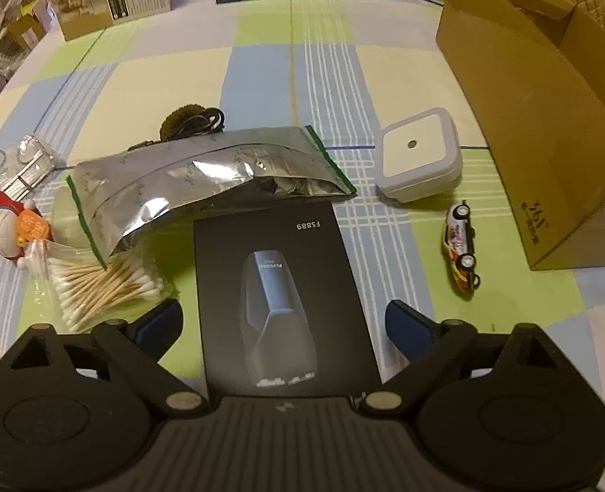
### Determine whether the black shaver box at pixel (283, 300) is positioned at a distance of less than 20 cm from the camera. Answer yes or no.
Yes

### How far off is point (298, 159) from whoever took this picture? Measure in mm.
Approx. 218 mm

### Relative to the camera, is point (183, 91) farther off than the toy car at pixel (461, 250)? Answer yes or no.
Yes

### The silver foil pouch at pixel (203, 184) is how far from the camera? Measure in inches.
Approx. 7.0 in

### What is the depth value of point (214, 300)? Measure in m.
Approx. 0.158 m

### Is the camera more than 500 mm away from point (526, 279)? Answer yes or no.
No

